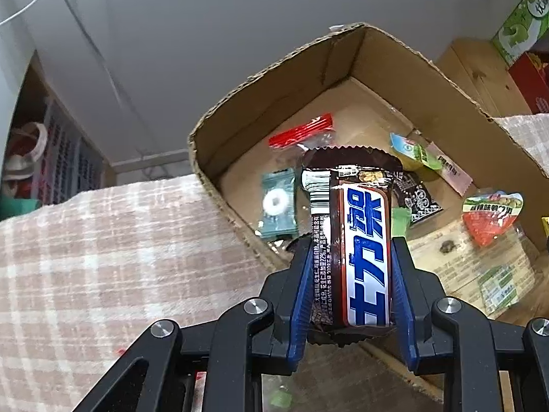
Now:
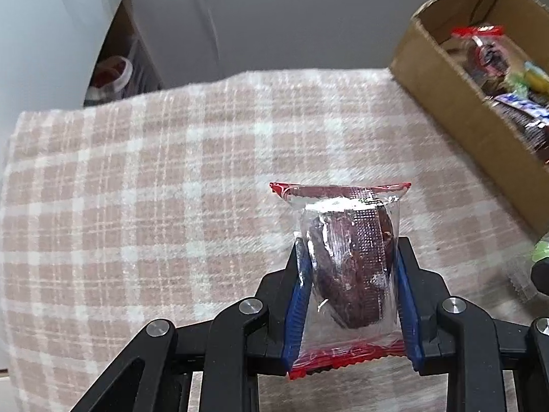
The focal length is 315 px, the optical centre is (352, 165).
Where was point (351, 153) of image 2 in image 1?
[163, 285]
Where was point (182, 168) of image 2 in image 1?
[42, 295]
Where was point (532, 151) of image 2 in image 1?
hidden
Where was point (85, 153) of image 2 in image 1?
out of view
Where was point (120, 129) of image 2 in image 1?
[1, 254]
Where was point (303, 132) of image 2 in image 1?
[121, 264]
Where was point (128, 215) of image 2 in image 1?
[18, 331]
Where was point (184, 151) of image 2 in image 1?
[41, 280]
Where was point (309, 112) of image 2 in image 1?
[126, 241]
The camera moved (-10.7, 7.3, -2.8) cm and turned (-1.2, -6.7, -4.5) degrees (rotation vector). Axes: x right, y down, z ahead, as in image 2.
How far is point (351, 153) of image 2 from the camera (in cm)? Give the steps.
In image 1: (163, 285)
Lens distortion: too large to triangulate
Estimated depth ~ 20.8 cm
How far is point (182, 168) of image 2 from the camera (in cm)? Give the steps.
In image 1: (42, 295)
Lens distortion: too large to triangulate
Estimated depth ~ 18.2 cm
